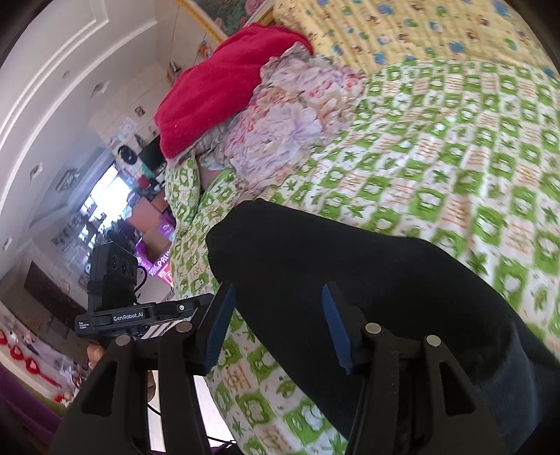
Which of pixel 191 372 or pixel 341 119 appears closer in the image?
pixel 191 372

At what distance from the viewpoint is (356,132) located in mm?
357

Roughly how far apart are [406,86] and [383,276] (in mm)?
405

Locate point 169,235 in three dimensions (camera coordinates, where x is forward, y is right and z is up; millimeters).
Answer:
(2258, -1242, -49)

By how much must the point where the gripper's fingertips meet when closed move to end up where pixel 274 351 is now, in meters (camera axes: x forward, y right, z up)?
(0.052, -0.004, -0.077)

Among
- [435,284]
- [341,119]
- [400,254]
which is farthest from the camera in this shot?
[341,119]

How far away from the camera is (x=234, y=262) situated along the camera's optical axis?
26.5cm

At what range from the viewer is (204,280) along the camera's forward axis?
0.345 m

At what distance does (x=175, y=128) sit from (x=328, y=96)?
35.5cm

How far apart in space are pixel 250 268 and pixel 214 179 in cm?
40.7

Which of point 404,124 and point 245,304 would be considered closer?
point 245,304

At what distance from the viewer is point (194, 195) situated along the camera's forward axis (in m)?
0.525

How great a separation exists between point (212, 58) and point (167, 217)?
83.88 inches

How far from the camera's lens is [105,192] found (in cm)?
346.7

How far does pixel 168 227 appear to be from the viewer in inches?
87.68

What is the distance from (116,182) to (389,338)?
4.974 m

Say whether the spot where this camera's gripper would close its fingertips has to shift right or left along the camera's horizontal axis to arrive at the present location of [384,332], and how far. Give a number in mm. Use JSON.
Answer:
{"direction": "right", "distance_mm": 40}

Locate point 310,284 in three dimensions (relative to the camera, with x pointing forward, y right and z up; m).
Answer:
(0.199, 0.031, -0.051)

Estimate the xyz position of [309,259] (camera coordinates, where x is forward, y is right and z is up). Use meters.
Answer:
(0.217, 0.033, -0.029)

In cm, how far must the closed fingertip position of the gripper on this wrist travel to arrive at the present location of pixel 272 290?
9.0

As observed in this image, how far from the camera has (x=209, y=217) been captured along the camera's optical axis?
19.01 inches

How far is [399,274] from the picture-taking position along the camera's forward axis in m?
0.156

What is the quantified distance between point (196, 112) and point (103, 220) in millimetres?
4814

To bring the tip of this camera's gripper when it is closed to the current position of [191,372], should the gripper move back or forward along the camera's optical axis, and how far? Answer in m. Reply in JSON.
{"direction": "back", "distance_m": 0.069}

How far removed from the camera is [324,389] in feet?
0.441

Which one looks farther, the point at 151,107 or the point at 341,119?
the point at 151,107

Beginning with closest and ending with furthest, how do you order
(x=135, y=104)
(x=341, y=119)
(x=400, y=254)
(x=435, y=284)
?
(x=435, y=284) < (x=400, y=254) < (x=341, y=119) < (x=135, y=104)
